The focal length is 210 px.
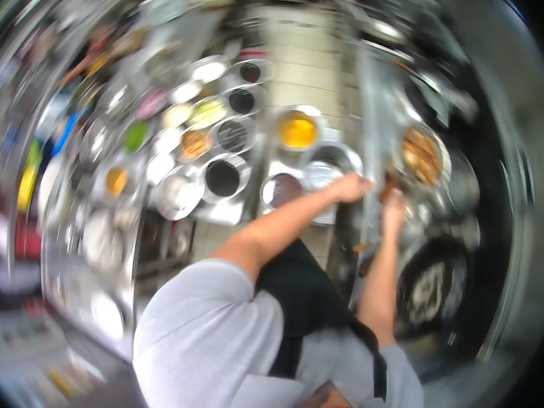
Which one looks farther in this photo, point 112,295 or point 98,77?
point 98,77

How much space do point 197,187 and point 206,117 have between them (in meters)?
0.284

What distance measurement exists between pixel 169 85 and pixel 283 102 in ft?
3.351

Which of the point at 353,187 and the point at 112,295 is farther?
the point at 112,295

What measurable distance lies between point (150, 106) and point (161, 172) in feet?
1.066

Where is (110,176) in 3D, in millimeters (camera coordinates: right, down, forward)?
(-677, -109, 684)

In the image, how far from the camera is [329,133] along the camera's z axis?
3.459ft

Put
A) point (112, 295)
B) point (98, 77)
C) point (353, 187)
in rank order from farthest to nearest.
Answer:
1. point (98, 77)
2. point (112, 295)
3. point (353, 187)

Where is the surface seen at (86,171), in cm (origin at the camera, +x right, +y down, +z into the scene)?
(-89.0, -14.6, 69.8)

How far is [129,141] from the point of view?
723mm

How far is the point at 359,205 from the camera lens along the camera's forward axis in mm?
856

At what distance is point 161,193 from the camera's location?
0.675m

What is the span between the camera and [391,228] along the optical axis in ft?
1.643

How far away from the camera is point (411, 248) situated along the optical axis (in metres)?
0.750

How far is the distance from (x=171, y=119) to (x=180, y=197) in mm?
334

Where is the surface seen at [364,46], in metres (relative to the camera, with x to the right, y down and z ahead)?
(0.609, -0.970, 0.932)

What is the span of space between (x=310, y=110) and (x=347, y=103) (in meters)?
0.822

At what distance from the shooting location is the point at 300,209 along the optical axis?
464 millimetres

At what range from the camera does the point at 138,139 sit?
72.8 centimetres

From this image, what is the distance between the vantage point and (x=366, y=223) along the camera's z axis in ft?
2.573

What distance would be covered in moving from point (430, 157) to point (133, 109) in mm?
1288

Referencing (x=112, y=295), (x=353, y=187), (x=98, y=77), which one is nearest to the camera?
(x=353, y=187)
